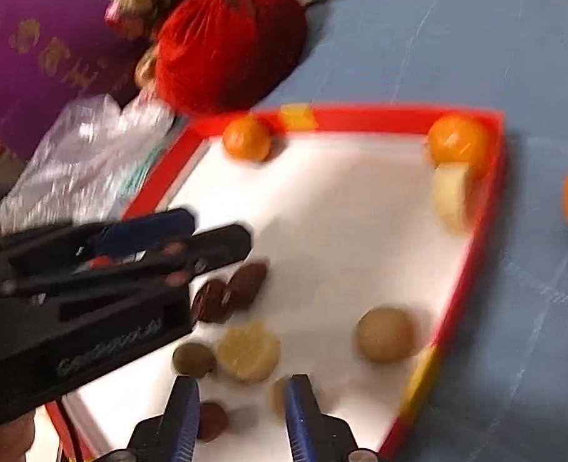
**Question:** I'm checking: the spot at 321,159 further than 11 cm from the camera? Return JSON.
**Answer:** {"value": true}

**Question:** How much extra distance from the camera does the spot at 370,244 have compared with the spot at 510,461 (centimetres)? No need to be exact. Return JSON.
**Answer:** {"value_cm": 8}

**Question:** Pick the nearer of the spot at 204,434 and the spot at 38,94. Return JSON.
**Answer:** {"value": "spot at 204,434"}

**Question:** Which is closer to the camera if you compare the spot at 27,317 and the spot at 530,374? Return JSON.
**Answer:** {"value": "spot at 27,317"}

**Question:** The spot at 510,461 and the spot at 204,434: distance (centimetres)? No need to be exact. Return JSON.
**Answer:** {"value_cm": 14}

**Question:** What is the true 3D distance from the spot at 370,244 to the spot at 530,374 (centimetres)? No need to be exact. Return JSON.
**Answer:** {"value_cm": 10}

